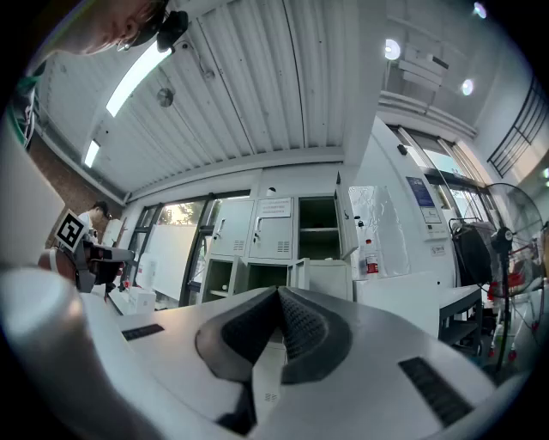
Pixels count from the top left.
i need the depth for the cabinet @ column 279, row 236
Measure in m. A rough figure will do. 0.79m
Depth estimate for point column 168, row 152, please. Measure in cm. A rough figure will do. 167cm
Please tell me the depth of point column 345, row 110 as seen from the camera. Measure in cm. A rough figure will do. 109cm
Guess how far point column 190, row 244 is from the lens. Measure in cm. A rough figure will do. 190cm
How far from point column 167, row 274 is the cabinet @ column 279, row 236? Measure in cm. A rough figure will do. 228cm
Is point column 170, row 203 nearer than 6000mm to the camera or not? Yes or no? yes
